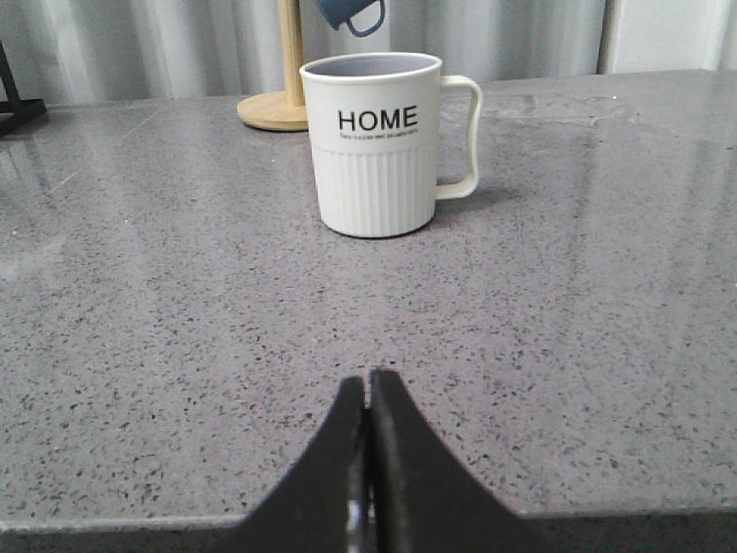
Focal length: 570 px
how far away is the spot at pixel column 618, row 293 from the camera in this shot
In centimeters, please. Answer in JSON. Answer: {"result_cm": 28.6}
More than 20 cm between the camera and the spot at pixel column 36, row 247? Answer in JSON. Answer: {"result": true}
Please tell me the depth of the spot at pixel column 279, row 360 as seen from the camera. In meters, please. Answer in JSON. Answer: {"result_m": 0.252}
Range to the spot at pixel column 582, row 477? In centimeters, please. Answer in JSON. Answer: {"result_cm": 19.0}
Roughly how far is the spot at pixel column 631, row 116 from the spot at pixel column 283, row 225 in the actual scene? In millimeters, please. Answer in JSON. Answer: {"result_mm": 378}
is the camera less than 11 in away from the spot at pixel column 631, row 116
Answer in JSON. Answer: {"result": false}
